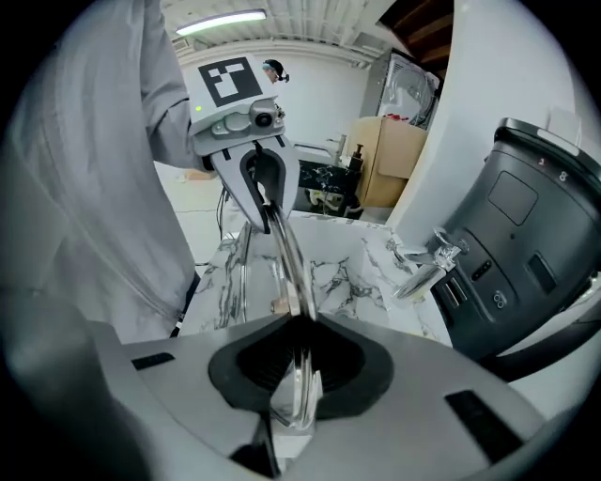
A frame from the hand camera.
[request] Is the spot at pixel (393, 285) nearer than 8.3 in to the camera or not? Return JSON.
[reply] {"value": false}
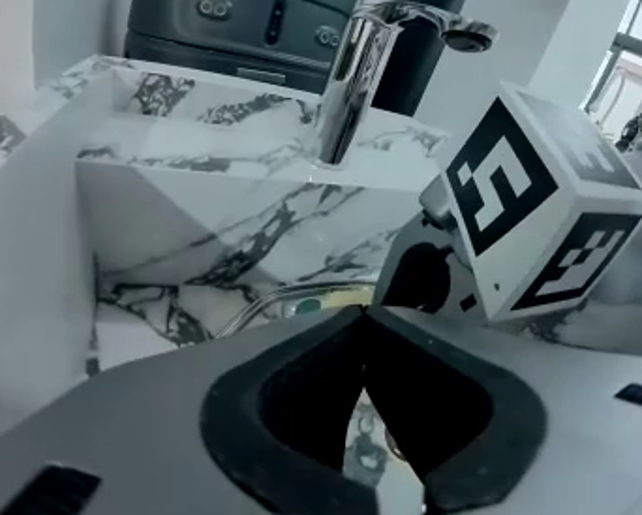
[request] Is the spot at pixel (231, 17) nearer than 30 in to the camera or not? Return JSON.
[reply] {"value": true}
